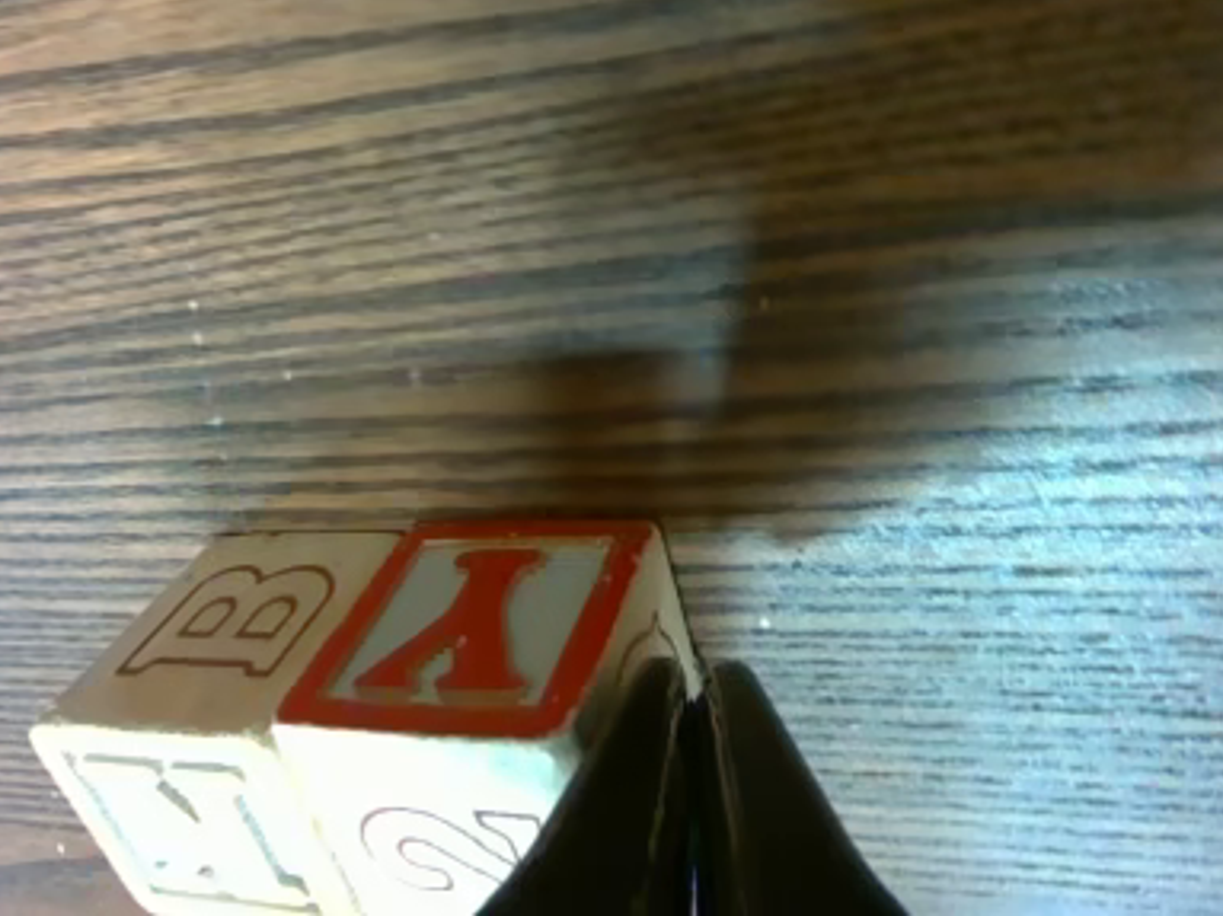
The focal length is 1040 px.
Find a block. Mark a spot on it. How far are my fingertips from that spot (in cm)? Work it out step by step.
Where the fingertips would meet: at (687, 718), depth ≈ 9.5 cm
Block: at (448, 706), depth ≈ 8.9 cm
Ahead = object depth − fingertip depth = 8.9 − 9.5 = -0.6 cm
Right of the fingertips ≈ -2.1 cm
Down from the fingertips ≈ -0.3 cm
Straight-line distance = √(ahead² + right² + down²) = √((-0.6)² + (-2.1)² + (-0.3)²) = 2.2 cm
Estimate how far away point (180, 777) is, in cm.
9.9
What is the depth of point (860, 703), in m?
0.115
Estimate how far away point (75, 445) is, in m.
0.126
